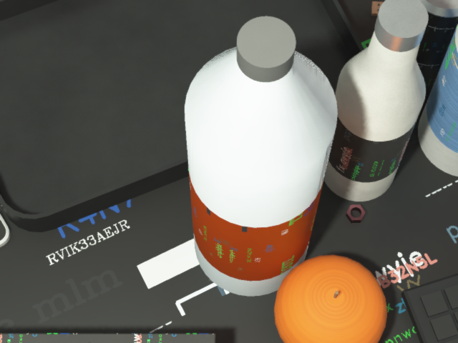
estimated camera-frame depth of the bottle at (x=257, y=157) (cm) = 58.0
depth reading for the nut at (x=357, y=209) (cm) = 82.9
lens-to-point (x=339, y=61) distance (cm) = 88.0
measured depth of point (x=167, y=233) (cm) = 82.4
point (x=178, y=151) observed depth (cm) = 84.8
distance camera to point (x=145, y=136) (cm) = 85.3
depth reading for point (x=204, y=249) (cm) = 75.6
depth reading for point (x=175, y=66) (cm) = 87.8
